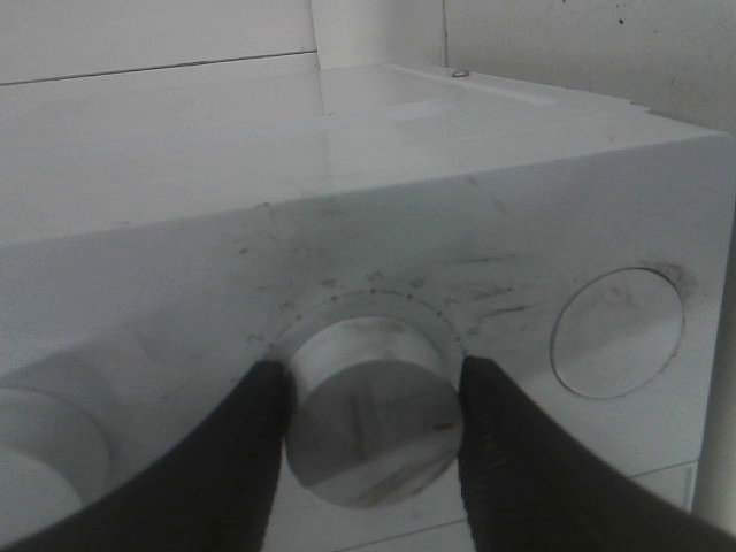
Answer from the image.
Prompt: how wide would u say the round button at (x=619, y=334) is
Tell me briefly.
Response: The round button at (x=619, y=334): about 36 mm.

Prompt: Please tell me the depth of the round button at (x=619, y=334) as seen from the camera. Tell me briefly.
Response: 139 mm.

